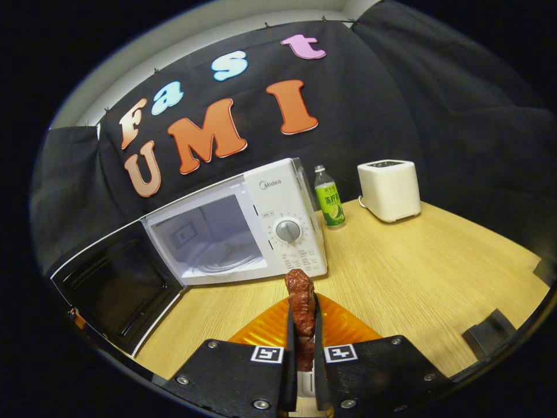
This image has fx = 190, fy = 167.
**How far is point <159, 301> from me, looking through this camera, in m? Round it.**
Somewhere near 0.34 meters.

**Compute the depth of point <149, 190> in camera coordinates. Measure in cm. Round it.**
It's roughly 86 centimeters from the lens.

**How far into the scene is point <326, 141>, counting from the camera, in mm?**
Point <326, 141> sits about 737 millimeters away.

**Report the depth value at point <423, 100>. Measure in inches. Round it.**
It's about 20 inches away.

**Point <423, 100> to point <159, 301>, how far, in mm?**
About 1261 millimeters, straight-line.

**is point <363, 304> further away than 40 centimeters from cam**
No.

